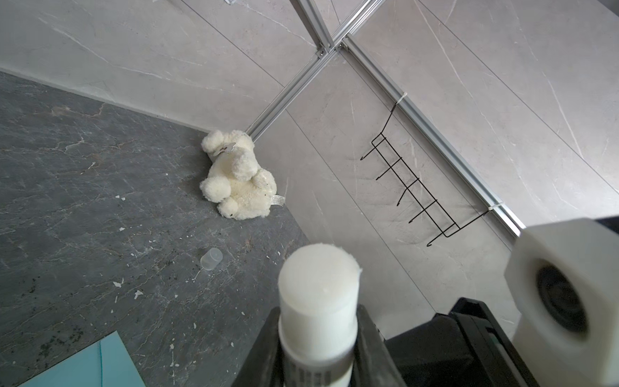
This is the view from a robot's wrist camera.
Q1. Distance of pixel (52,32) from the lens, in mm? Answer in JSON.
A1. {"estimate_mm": 366}

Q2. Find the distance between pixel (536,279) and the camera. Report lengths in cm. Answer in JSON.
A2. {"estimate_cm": 7.1}

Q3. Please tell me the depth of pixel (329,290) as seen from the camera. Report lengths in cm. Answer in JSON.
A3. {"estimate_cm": 6.1}

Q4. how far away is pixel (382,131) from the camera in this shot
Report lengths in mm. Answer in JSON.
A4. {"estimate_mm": 720}

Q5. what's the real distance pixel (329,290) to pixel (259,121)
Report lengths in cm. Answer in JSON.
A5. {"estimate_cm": 84.8}

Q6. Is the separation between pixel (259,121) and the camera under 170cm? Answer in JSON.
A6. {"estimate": true}

